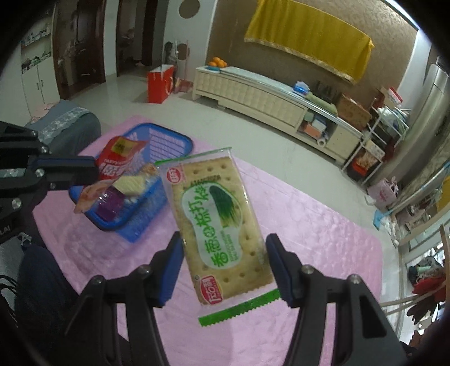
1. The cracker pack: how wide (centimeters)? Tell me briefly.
The real-world width of the cracker pack is close to 5.5 cm.
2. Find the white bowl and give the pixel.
The camera can't see the white bowl from here.
